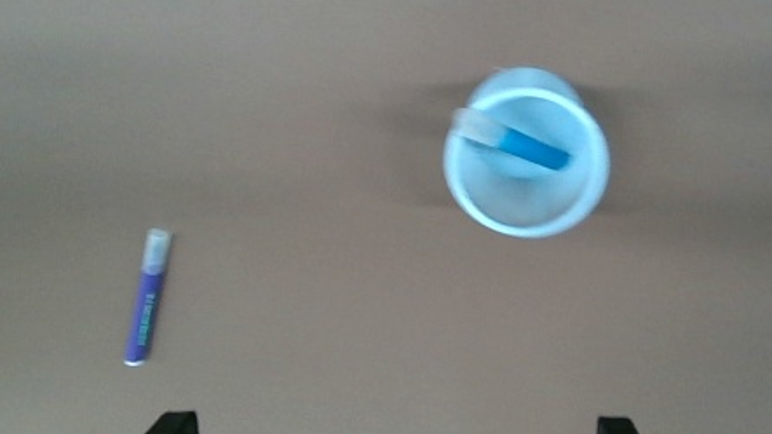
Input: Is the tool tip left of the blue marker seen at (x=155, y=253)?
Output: No.
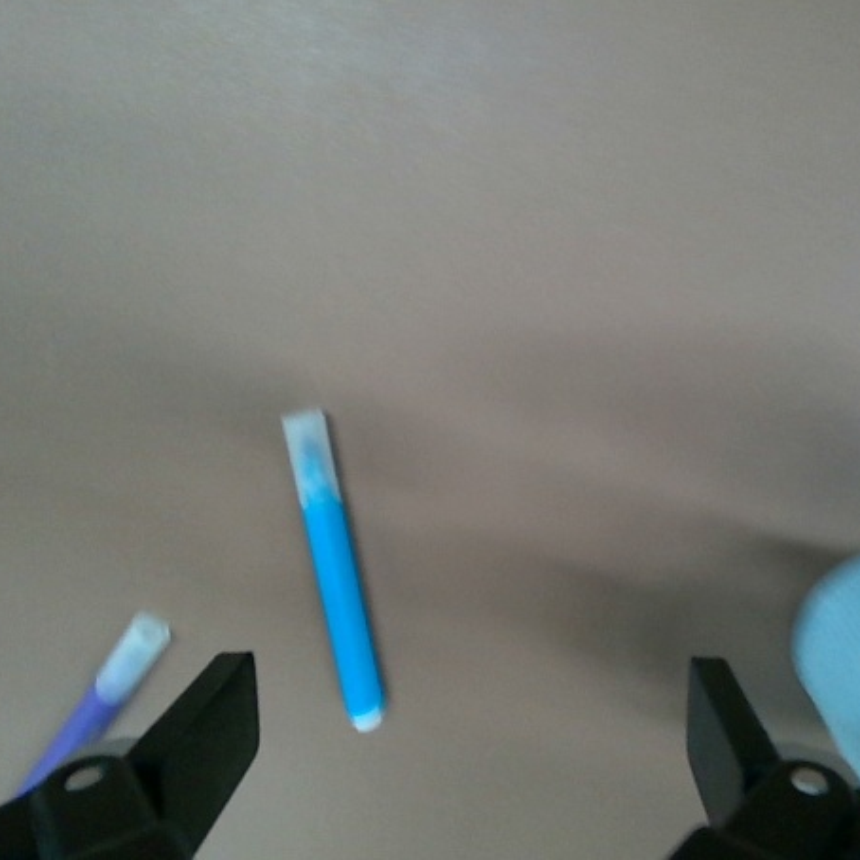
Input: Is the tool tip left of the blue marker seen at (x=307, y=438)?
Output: No.
